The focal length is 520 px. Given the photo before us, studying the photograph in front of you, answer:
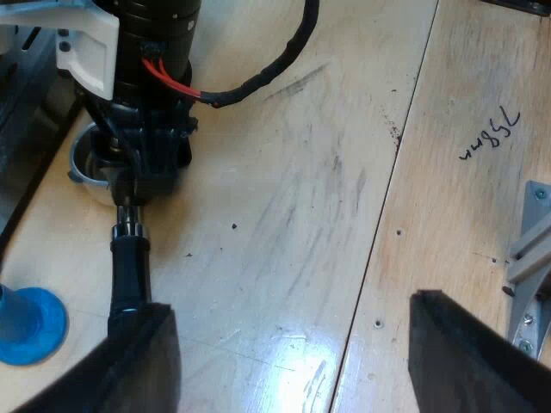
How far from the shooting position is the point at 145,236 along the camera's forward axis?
0.36 metres

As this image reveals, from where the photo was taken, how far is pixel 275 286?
0.36m

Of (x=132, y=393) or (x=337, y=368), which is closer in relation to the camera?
(x=132, y=393)

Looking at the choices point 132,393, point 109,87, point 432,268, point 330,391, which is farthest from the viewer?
point 432,268

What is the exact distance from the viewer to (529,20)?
0.48 m

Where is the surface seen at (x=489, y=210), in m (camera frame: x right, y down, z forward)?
(0.155, -0.007, 0.394)

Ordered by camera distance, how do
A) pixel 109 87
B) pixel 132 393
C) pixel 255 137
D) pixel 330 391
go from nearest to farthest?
pixel 132 393, pixel 109 87, pixel 330 391, pixel 255 137

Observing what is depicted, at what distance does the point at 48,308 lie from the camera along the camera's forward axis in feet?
1.11

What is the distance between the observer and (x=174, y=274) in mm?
367

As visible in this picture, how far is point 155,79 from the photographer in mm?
275

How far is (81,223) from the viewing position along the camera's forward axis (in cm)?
38.1

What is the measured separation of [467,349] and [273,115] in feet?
1.16

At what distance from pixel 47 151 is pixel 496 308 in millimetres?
338

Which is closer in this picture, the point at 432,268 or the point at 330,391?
the point at 330,391

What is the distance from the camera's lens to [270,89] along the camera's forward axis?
1.430 feet

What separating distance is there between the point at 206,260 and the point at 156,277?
0.04 m

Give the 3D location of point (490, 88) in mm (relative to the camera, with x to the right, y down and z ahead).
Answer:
(175, -111, 443)

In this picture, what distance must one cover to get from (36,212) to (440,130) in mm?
316

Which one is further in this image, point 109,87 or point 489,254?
point 489,254

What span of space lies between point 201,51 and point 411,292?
0.27 metres

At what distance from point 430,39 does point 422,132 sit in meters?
0.10

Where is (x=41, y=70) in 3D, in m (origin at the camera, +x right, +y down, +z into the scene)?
(-0.168, -0.104, 0.368)

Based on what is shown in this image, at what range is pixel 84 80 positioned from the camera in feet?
0.90
